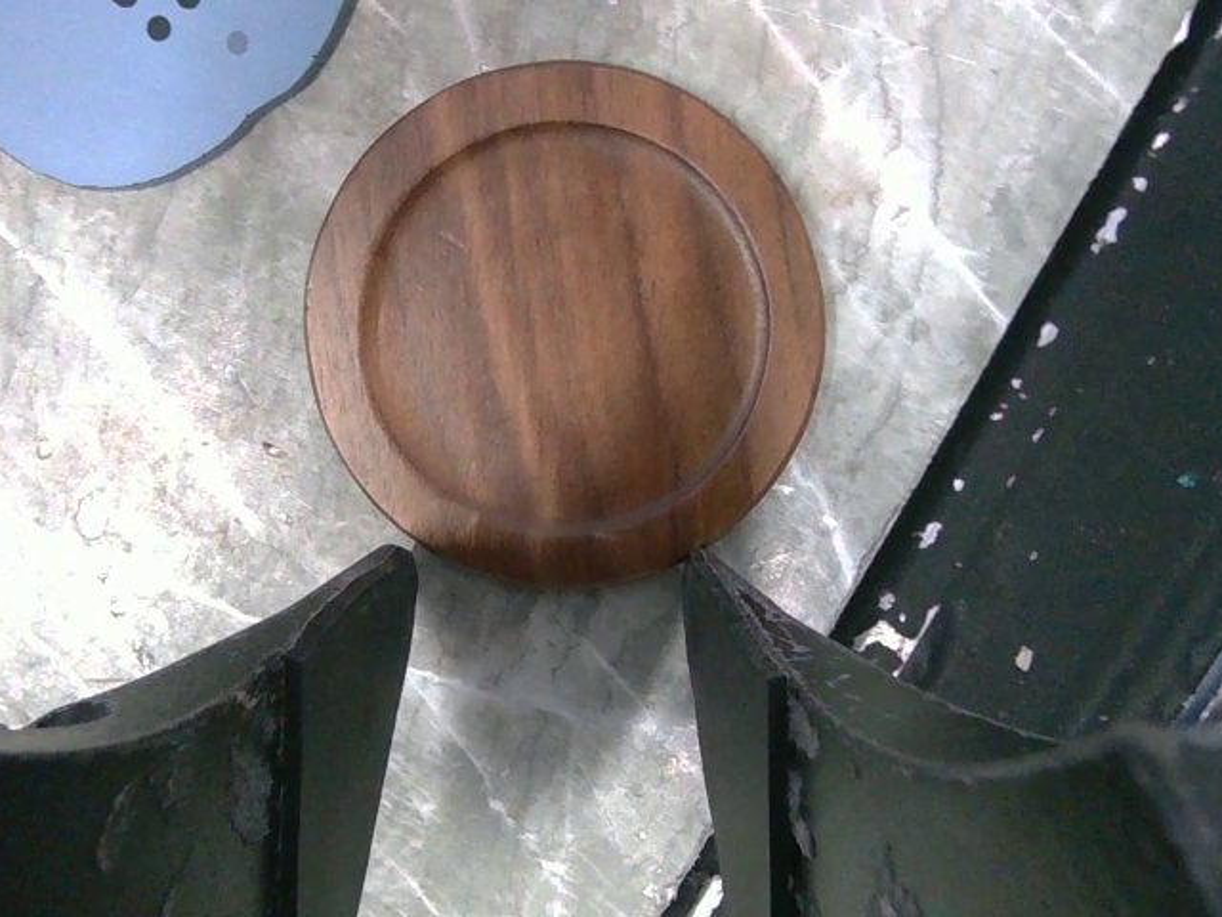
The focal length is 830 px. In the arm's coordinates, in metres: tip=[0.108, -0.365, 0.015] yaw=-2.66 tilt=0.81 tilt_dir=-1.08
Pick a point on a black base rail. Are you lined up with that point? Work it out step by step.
Black base rail: at (1146, 383)
Going straight down, the gripper lands at: (544, 560)
Gap right in the picture ~ 0.107 m
Gap up in the picture ~ 0.033 m
Picture right, in the arm's axes = (cos(yaw), sin(yaw)) = (cos(-2.66), sin(-2.66)) = (-0.886, -0.463)
Picture up, in the arm's axes = (-sin(yaw), cos(yaw)) = (0.463, -0.886)
Move = gap right * picture right + gap up * picture up = 0.107 * (-0.886, -0.463) + 0.033 * (0.463, -0.886) = (-0.080, -0.079) m
Target = tip + move = (0.108, -0.365) + (-0.080, -0.079) = (0.028, -0.444) m
Length of the move = sqrt((-0.080)**2 + (-0.079)**2) = 0.112 m
Lined up (within 0.02 m)? 0.112 >= 0.02, so no
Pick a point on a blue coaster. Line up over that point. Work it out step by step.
Blue coaster: at (115, 77)
Going straight down, the gripper lands at: (544, 560)
Gap right in the picture ~ -0.076 m
Gap up in the picture ~ 0.085 m
Picture right, in the arm's axes = (cos(yaw), sin(yaw)) = (cos(-2.66), sin(-2.66)) = (-0.886, -0.463)
Picture up, in the arm's axes = (-sin(yaw), cos(yaw)) = (0.463, -0.886)
Move = gap right * picture right + gap up * picture up = -0.076 * (-0.886, -0.463) + 0.085 * (0.463, -0.886) = (0.107, -0.040) m
Target = tip + move = (0.108, -0.365) + (0.107, -0.040) = (0.215, -0.405) m
Length of the move = sqrt(0.107**2 + (-0.040)**2) = 0.114 m
Lined up to begin with (within 0.02 m)? 0.114 >= 0.02, so no
